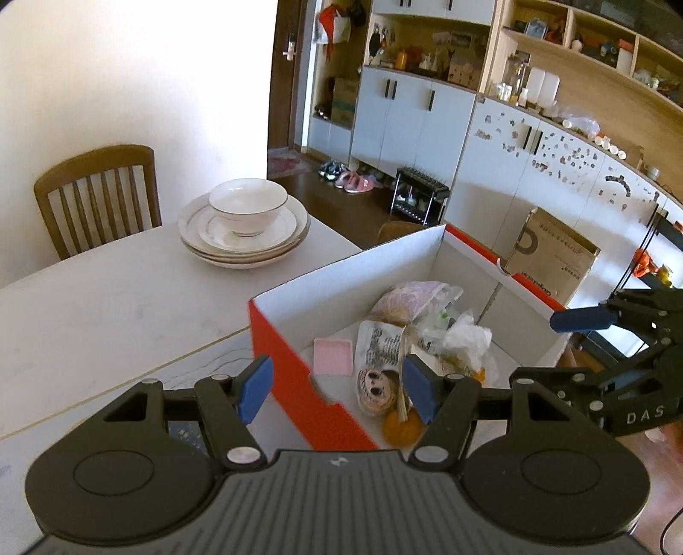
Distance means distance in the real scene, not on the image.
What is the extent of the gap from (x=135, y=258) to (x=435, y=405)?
1.590 feet

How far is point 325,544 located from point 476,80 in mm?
2202

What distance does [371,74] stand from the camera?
6.614 feet

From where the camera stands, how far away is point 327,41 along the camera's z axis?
7.173ft

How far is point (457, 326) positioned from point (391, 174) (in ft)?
7.146

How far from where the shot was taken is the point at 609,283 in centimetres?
126.8

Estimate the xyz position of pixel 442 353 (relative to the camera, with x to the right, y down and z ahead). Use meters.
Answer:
(0.105, 0.067, 0.305)

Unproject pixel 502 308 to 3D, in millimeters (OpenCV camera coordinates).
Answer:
(202, 27, 357)

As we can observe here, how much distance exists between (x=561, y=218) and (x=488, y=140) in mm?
612

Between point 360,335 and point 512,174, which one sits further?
point 512,174

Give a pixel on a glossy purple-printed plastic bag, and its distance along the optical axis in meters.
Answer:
[410, 299], 0.338 meters

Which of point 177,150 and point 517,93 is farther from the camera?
point 517,93

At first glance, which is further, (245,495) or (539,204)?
(539,204)

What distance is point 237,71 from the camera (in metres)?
0.910

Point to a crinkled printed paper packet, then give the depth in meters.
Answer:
[380, 346], 0.336 meters

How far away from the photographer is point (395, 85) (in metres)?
1.905

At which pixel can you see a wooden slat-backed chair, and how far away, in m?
[96, 192], 0.820 m

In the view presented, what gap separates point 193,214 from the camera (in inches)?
17.78

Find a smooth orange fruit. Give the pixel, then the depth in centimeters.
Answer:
[401,427], 26.2 centimeters

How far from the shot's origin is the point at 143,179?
0.869 metres

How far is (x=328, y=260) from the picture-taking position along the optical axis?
0.481m
